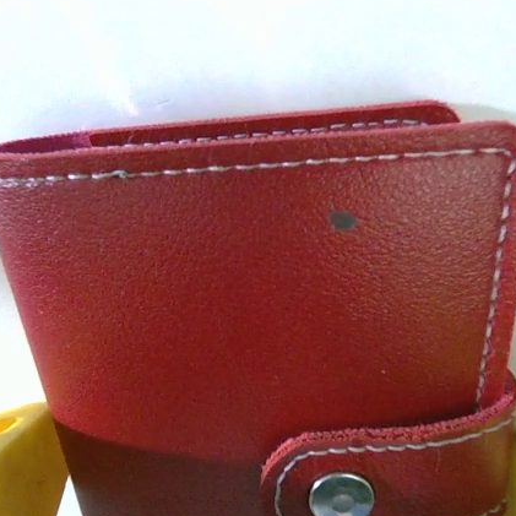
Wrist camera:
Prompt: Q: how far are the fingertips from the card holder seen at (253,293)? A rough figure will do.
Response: 4 cm from the fingertips.

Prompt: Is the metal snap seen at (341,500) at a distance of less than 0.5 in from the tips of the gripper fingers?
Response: No

